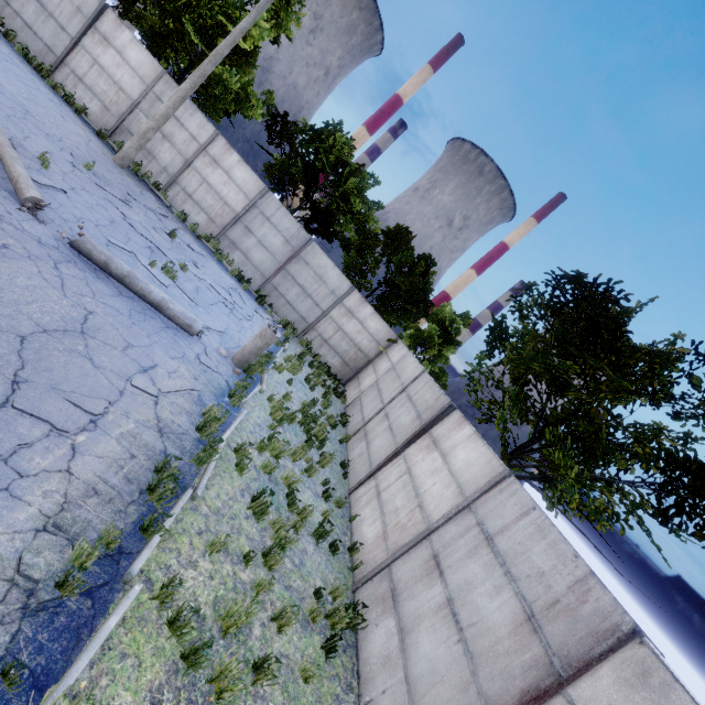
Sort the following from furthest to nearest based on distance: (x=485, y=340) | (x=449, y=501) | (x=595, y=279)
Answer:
1. (x=485, y=340)
2. (x=595, y=279)
3. (x=449, y=501)

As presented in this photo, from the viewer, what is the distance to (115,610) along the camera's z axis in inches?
134

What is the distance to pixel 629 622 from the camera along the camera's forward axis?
367 cm

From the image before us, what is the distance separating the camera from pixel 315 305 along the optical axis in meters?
16.9

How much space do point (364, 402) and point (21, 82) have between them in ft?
52.1

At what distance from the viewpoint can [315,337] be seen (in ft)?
56.8

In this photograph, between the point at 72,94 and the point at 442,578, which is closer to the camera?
the point at 442,578

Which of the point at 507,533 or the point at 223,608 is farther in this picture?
the point at 507,533

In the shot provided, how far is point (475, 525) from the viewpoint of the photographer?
5922 millimetres

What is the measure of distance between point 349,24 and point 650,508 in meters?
95.9

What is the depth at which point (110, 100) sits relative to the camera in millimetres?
14516

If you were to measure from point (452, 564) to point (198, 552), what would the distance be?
385cm

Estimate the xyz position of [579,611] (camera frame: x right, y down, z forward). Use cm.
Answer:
(260, 297, 403)

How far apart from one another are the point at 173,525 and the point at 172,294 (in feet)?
21.9

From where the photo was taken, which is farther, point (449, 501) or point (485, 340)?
point (485, 340)

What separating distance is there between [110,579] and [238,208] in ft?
49.9

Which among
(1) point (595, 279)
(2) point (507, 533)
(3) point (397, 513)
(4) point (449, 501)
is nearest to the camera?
(2) point (507, 533)

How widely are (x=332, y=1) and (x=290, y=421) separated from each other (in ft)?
304

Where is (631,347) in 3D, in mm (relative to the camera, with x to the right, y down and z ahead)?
(5675, -101, 7164)

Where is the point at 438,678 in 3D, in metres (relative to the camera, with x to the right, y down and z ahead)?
(1.11, 4.19, 4.54)

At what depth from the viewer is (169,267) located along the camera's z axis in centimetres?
994

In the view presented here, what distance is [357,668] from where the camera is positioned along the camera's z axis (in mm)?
5457

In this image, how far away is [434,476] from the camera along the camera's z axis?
762 cm
